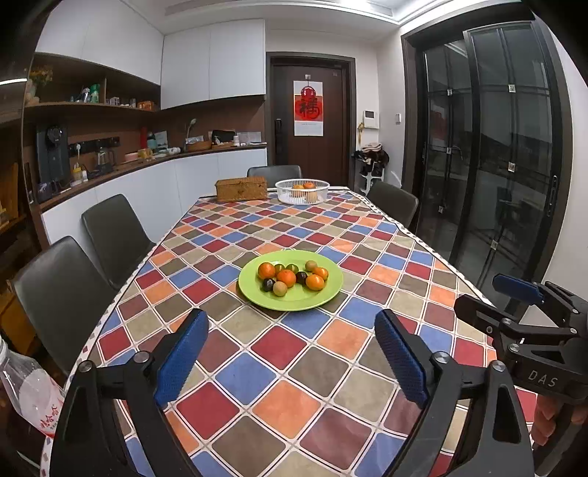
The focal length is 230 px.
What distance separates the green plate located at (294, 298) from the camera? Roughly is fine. 44 cm
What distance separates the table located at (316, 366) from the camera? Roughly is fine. 30 cm
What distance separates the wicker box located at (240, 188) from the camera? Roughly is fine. 106 cm
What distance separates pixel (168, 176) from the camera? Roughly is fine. 170 cm
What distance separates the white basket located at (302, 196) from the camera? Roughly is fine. 97 cm
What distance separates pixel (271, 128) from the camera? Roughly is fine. 211 cm
